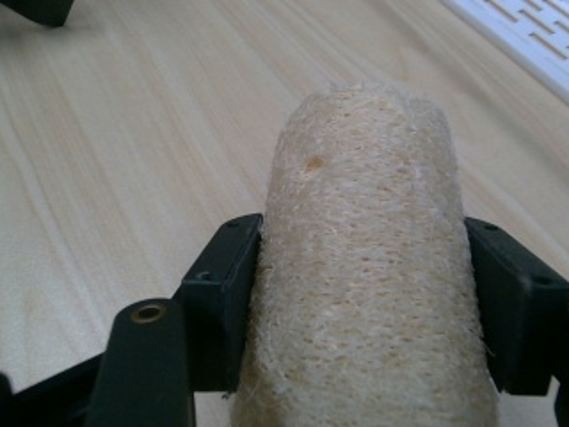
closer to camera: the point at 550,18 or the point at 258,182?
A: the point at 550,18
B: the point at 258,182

B

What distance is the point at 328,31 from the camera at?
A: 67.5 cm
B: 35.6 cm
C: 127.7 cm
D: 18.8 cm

D

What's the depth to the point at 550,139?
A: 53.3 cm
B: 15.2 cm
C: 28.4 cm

B

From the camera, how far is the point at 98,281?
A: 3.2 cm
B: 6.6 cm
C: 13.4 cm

C

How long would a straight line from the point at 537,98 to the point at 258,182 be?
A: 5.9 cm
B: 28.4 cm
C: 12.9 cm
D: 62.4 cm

C

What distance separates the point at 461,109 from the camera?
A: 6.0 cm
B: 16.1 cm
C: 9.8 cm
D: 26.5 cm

B

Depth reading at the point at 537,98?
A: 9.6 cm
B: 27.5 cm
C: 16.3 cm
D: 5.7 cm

C

